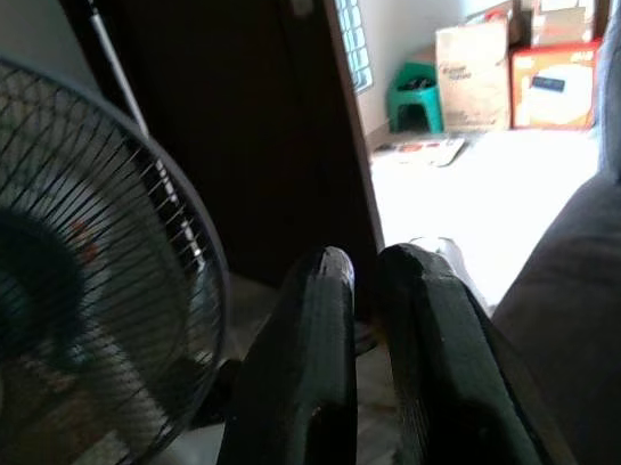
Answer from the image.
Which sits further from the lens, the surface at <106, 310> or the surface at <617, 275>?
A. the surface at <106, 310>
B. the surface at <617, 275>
B
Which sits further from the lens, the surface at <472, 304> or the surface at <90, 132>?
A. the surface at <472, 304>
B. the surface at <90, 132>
B
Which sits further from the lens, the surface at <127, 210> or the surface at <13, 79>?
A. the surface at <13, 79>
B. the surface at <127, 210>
B
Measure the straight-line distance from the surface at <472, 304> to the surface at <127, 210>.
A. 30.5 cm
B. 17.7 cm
A
